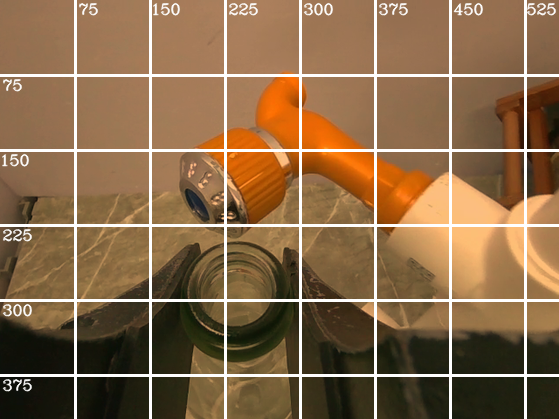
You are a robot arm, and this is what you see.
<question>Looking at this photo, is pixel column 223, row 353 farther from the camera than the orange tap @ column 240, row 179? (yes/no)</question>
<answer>No</answer>
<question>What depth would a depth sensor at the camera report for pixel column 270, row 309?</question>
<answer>The camera is 11.3 cm from pixel column 270, row 309.</answer>
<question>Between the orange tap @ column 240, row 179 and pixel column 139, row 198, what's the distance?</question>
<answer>The distance is about 40.8 cm.</answer>
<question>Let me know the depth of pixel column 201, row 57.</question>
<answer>34.9 cm from the camera.</answer>
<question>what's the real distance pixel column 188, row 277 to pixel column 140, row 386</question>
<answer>It's about 4.6 cm.</answer>
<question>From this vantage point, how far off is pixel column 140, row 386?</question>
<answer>Somewhere near 6.5 cm.</answer>
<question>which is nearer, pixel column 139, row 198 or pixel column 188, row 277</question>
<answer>Pixel column 188, row 277 is in front.</answer>
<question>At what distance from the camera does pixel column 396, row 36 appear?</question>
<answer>I'd say 34.1 cm.</answer>
